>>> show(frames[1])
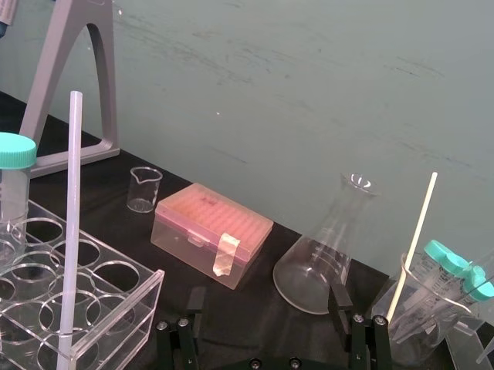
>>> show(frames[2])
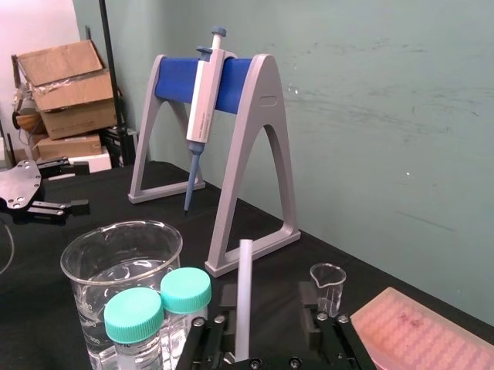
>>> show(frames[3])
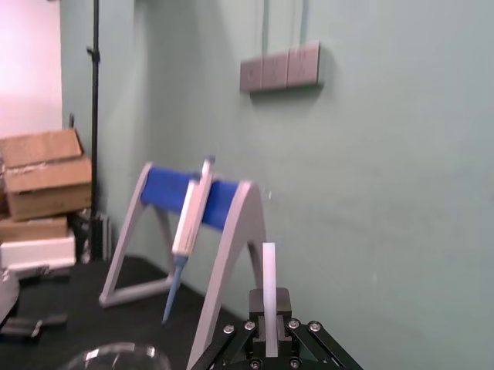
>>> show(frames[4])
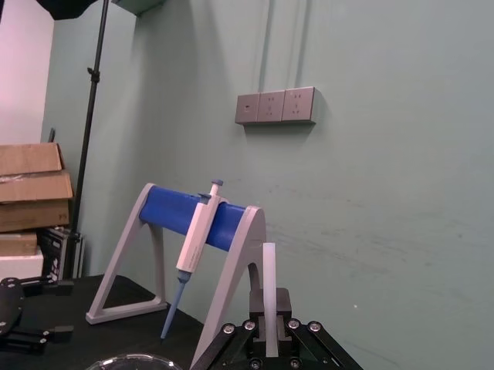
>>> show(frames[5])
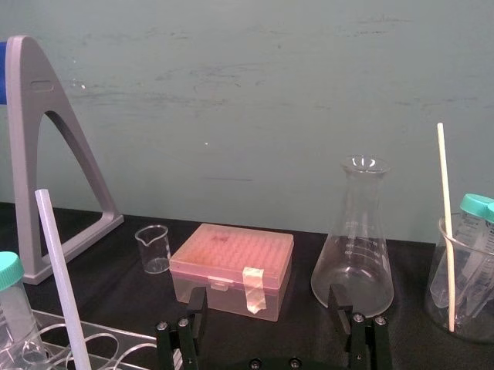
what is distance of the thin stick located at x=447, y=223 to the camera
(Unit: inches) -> 11.0
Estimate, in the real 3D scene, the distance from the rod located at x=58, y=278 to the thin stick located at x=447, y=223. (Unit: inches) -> 12.3
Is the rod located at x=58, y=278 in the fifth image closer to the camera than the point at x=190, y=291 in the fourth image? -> Yes
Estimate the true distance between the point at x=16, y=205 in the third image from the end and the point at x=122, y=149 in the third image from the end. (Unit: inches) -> 25.3
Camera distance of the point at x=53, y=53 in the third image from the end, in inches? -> 88.0
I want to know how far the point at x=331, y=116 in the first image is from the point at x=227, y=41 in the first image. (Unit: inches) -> 11.1
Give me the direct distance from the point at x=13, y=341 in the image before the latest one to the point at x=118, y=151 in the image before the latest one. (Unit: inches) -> 49.5
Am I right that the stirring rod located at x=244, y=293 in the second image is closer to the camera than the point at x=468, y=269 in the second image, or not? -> Yes
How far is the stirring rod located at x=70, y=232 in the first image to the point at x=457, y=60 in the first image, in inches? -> 26.1
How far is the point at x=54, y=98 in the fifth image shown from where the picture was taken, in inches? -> 14.3
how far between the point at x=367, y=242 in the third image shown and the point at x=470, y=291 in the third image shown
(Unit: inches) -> 7.9
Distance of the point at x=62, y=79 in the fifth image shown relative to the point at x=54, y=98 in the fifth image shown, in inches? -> 19.2
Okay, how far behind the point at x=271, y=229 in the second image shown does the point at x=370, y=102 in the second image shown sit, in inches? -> 4.7
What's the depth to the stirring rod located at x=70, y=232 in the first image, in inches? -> 7.2
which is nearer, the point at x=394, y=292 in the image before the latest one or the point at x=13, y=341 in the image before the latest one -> point at x=13, y=341 in the image before the latest one
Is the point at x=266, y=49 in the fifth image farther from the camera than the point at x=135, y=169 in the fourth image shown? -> No
